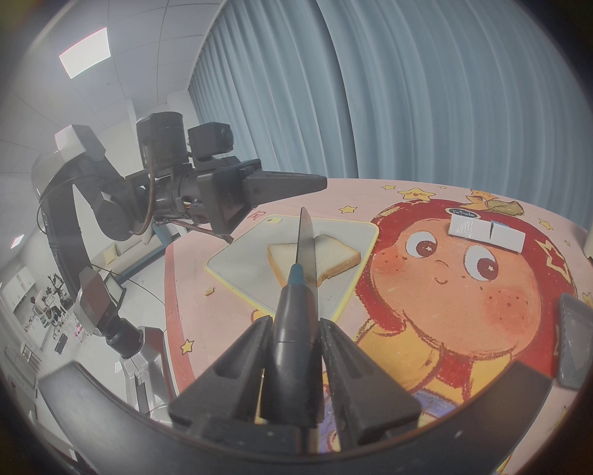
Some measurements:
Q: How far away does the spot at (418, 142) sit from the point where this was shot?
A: 63.1 cm
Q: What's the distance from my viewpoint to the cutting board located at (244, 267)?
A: 24.2 cm
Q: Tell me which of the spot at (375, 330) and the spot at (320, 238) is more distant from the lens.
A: The spot at (320, 238)
